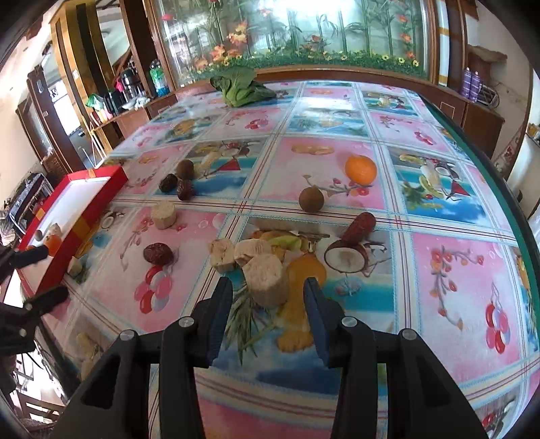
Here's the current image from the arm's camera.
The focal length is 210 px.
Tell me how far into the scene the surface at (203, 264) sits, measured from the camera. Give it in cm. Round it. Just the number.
16
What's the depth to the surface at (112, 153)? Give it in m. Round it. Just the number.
0.39
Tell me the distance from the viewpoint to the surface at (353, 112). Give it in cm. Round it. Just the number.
32
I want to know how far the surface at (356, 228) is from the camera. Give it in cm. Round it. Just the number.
15
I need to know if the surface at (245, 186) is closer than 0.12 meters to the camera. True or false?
false
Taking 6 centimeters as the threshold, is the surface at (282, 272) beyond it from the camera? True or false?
true
